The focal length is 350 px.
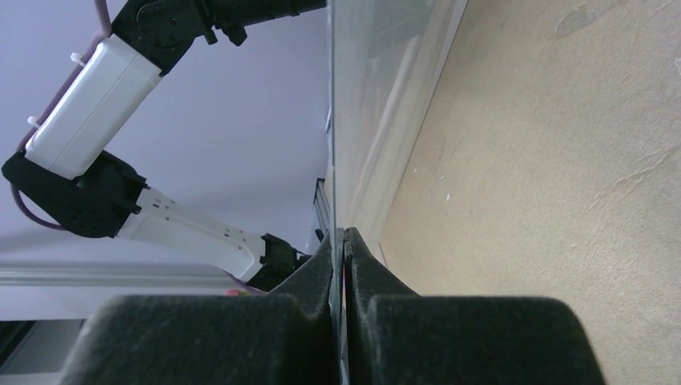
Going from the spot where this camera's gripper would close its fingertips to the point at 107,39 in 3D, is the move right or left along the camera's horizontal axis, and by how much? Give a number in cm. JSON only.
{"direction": "left", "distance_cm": 21.3}

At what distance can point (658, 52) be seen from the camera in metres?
0.146

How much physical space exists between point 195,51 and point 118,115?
0.370 metres

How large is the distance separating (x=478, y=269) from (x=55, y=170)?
0.439 m

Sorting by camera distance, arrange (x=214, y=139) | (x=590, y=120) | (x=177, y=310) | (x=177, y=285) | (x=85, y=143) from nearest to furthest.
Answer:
(x=177, y=310) < (x=590, y=120) < (x=85, y=143) < (x=214, y=139) < (x=177, y=285)

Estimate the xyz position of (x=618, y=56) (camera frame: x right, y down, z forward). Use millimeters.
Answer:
(128, -67, 162)

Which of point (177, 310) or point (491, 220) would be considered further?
point (491, 220)

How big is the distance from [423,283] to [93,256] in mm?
817

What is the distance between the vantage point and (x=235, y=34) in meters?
0.335

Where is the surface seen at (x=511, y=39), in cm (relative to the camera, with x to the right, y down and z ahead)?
(11.1, -10.7, 23.3)

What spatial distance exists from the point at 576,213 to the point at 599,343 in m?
0.063

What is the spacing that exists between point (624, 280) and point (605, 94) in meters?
0.088

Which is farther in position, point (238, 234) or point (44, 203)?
point (238, 234)

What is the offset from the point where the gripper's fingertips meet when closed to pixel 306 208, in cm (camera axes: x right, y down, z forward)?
(-10.1, 0.9, 73.5)

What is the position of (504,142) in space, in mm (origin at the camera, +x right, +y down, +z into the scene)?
(106, -38, 234)

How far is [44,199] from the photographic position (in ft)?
1.263

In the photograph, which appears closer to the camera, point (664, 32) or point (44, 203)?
point (664, 32)

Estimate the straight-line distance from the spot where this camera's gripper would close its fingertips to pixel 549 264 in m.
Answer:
0.124

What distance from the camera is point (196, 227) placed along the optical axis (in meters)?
0.485

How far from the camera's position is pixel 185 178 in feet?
2.543

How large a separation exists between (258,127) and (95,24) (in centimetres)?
32.8

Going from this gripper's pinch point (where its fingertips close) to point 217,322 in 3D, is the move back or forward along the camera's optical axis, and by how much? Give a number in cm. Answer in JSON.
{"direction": "back", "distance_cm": 11.7}

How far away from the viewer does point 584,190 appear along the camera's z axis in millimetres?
175

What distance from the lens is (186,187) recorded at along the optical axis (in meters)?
0.786

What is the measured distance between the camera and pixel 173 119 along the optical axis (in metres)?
0.710

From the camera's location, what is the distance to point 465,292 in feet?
0.871

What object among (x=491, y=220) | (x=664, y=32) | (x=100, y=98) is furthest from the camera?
(x=100, y=98)
